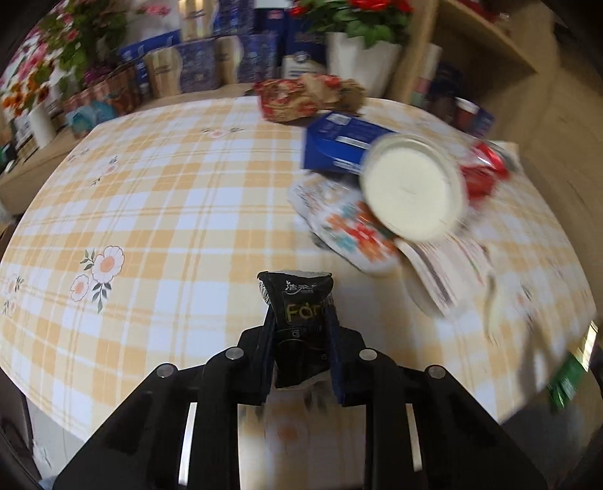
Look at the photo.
Point (429, 151) is at a depth of 17 centimetres.
Point (331, 220) has a depth from the camera of 19 centimetres.
From where the picture was taken, point (106, 183) is about 21 centimetres away.
Looking at point (230, 112) and point (173, 301), what sits nearer the lens is point (173, 301).
From the viewpoint of this photo, point (219, 141) is 27 centimetres away.
Looking through the camera, point (363, 238) is about 18 centimetres away.
Measured point to point, point (173, 301) and point (230, 112) are 33 centimetres apart.
